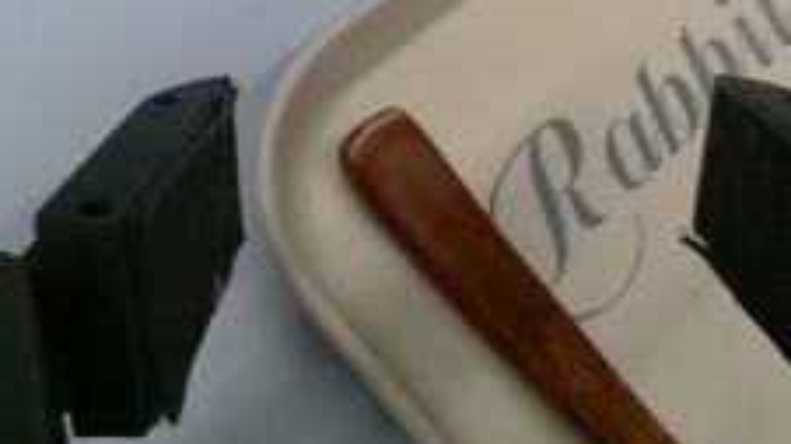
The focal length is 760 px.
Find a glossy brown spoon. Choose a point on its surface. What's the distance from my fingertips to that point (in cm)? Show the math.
Where the fingertips would meet: at (487, 142), depth ≈ 11.2 cm
Glossy brown spoon: at (400, 176), depth ≈ 13.1 cm
Ahead = object depth - fingertip depth = 13.1 - 11.2 = 1.9 cm
Right of the fingertips ≈ -1.3 cm
Down from the fingertips ≈ 0.6 cm
Total distance = √(ahead² + right² + down²) = √(1.9² + (-1.3)² + 0.6²) = 2.4 cm
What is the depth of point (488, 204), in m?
0.135
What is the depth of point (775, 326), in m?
0.090
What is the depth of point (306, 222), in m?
0.128
